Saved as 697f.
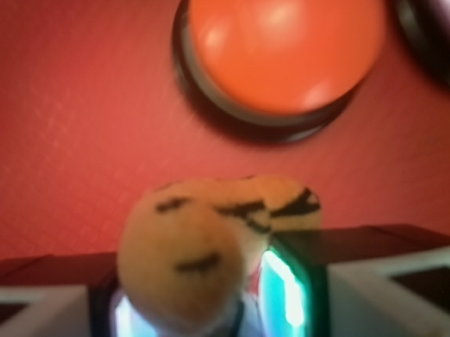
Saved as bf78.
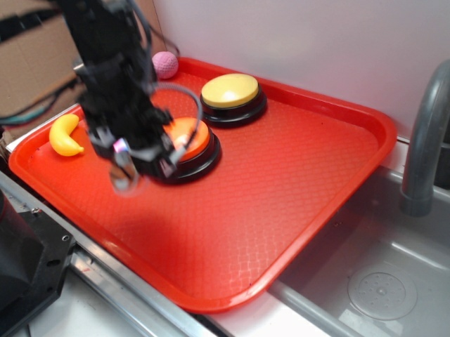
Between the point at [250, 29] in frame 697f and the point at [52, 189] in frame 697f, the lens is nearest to the point at [250, 29] in frame 697f.
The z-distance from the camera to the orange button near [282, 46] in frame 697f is 9.7 centimeters.
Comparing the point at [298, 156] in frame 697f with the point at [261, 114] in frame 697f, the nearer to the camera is the point at [261, 114] in frame 697f.
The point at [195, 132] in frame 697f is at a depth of 12.9 centimeters.
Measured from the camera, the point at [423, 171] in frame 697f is 13.6 centimeters away.
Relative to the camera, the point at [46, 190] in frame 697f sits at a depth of 12.3 centimeters.
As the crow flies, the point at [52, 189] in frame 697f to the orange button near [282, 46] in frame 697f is 12.6 centimeters.
